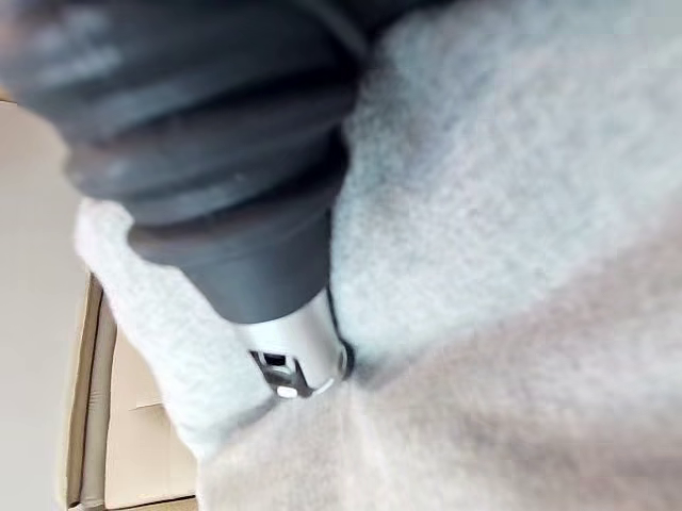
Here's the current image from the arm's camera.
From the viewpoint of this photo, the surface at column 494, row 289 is 64 millimeters away.
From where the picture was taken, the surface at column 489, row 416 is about 60 millimeters away.
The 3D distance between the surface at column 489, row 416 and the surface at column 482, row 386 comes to 5 millimeters.
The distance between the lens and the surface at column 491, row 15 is 43 millimeters.
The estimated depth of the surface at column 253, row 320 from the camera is 73 millimeters.
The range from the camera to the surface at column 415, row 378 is 73 millimeters.
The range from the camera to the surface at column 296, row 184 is 63 millimeters.
